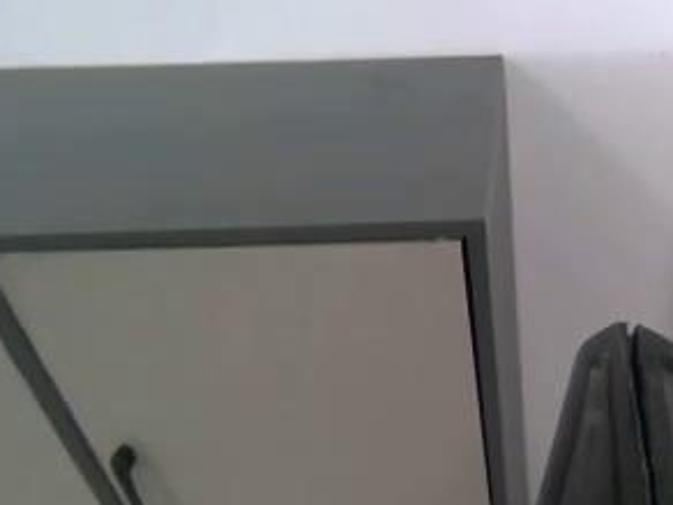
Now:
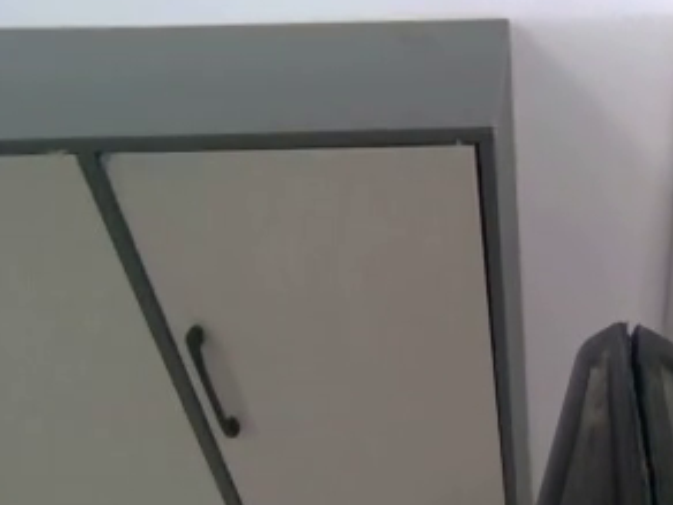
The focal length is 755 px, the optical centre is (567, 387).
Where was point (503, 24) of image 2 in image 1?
[496, 61]
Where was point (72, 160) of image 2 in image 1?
out of view
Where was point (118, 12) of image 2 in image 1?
[39, 48]
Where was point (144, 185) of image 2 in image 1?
[47, 288]
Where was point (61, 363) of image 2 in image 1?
out of view
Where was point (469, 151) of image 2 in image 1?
[454, 246]
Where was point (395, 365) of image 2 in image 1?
[369, 484]
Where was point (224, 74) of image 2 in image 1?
[155, 135]
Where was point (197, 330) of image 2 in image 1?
[125, 451]
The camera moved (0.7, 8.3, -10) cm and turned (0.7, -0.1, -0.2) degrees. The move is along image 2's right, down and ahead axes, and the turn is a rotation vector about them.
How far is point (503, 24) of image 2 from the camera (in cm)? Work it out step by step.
In image 1: (496, 61)
Lens distortion: small
Without the rotation = (496, 61) rotated by (-0.7, 0.1, 0.2) degrees = (499, 72)
Parallax in y = 72 - 24 = 48 px
Pixels from centre = 72 - 387 = -315 px
Depth = (focal length * move down - pixels from centre * move ahead) / parallax = (755 * 8.3 - (-315) * (-10)) / 48 = (6266.5 - 3150) / 48 = 3116.5 / 48 = 64.9 cm
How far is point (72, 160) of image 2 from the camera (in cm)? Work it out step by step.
In image 1: out of view, so can't triangulate
Depth by eye ~ 46.6 cm
